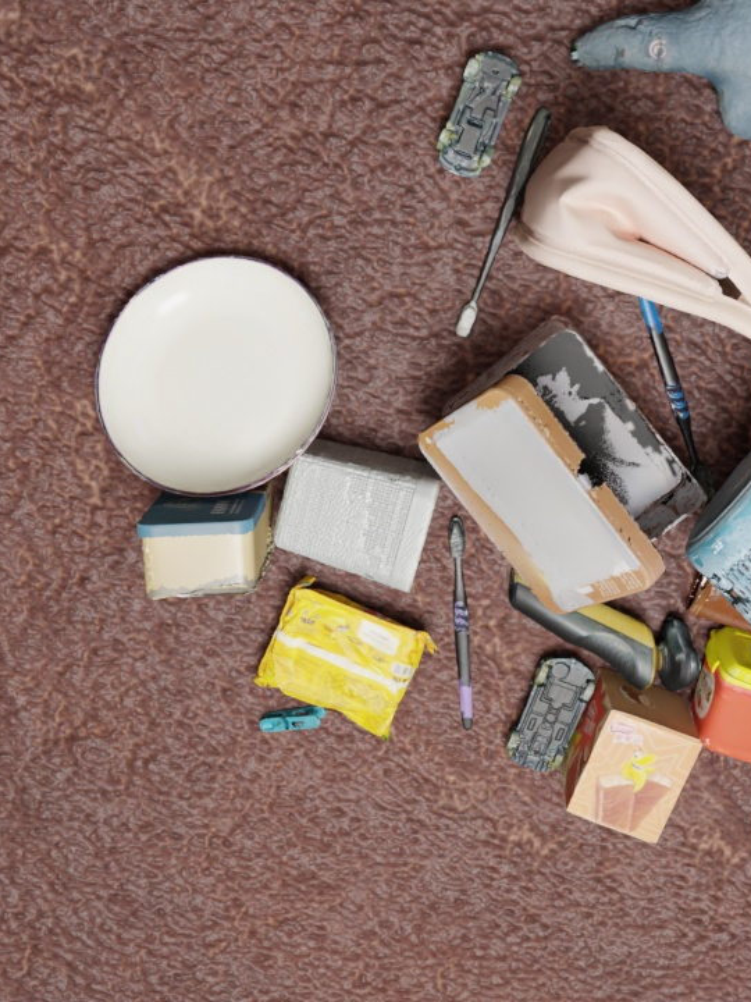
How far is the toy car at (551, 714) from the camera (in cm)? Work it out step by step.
Endpoints: (574, 657), (528, 768)
Physical size: about 10.0 cm
Apparent size = sqrt((574 - 528)^2 + (768 - 657)^2) = 120 px
Focal length: about 1280 px
Distance from the camera = focal length * physical size / apparent size = 1280 * 10.0 / 120 = 106.7 cm
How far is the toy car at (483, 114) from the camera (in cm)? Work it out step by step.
Endpoints: (502, 54), (455, 174)
Physical size: about 9.6 cm
Apparent size = sqrt((502 - 455)^2 + (174 - 54)^2) = 129 px
Distance from the camera = focal length * physical size / apparent size = 1280 * 9.6 / 129 = 95.3 cm
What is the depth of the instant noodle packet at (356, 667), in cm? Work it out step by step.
Endpoints: (275, 626), (406, 689)
Physical size: about 12.0 cm
Apparent size = sqrt((406 - 275)^2 + (689 - 626)^2) = 145 px
Distance from the camera = focal length * physical size / apparent size = 1280 * 12.0 / 145 = 105.9 cm
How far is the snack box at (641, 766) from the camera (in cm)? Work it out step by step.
Endpoints: (661, 688), (607, 828)
Physical size: about 12.1 cm
Apparent size = sqrt((661 - 607)^2 + (828 - 688)^2) = 150 px
Distance from the camera = focal length * physical size / apparent size = 1280 * 12.1 / 150 = 103.3 cm
